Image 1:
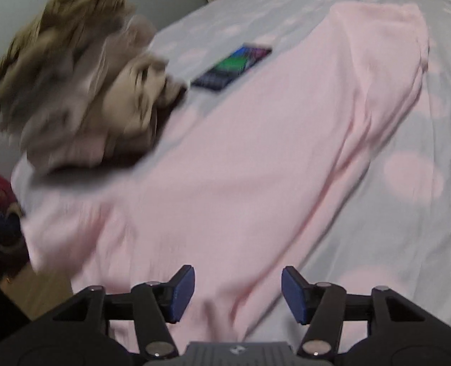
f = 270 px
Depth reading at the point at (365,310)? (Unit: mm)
approximately 79 mm
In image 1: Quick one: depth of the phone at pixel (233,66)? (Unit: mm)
approximately 472 mm
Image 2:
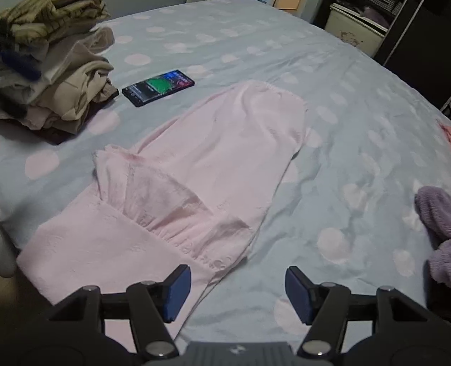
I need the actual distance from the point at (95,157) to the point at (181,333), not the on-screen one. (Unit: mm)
approximately 291 mm
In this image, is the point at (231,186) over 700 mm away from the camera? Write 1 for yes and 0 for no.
0
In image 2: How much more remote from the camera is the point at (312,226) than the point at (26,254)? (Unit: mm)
approximately 158 mm
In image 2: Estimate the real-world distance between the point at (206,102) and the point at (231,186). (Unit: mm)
approximately 245 mm
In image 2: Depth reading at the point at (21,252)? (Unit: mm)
approximately 300 mm
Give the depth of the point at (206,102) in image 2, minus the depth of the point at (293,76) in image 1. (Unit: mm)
173 mm
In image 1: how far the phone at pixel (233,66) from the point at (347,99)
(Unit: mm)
approximately 236 mm
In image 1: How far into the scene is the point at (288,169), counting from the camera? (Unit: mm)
approximately 278 mm
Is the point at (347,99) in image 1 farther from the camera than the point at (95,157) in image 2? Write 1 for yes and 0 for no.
0
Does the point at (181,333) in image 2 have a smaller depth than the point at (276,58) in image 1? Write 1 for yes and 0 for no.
1
